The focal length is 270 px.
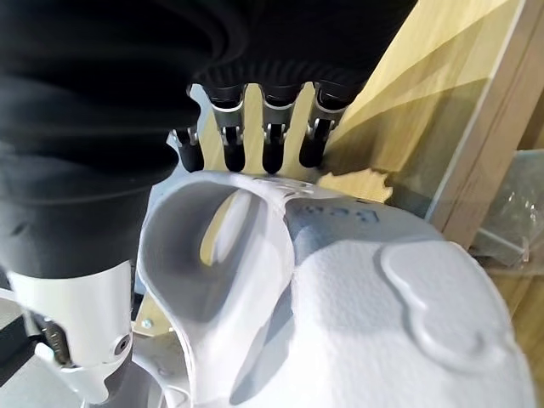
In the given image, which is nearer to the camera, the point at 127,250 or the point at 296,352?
the point at 296,352

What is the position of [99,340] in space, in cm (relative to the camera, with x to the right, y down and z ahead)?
(-4.5, 3.5, 7.7)

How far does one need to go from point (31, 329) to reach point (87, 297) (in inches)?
0.73

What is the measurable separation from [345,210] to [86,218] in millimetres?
58

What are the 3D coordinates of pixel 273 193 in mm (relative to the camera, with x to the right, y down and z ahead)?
(5, -8, 94)

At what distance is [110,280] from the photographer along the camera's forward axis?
0.069m

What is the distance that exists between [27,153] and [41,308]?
0.133ft

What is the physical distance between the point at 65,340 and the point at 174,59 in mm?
76

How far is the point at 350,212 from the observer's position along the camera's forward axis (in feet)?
0.211

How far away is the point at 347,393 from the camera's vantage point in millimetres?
38

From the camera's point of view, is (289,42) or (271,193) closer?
(289,42)

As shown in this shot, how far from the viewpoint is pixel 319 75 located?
0.077 m

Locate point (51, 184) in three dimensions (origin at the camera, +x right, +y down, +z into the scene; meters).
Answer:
(-0.038, -0.006, 0.049)

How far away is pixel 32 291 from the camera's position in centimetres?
6.3

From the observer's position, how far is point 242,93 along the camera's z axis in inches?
4.60

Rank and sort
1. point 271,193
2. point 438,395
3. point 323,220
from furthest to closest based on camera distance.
point 271,193, point 323,220, point 438,395

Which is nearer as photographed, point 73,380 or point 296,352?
point 296,352

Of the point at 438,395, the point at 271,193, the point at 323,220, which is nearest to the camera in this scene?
the point at 438,395

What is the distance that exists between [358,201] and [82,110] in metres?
0.064

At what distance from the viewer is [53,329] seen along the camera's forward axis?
0.070 metres

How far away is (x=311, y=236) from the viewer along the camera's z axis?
0.058 metres

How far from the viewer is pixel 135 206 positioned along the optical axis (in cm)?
6.4
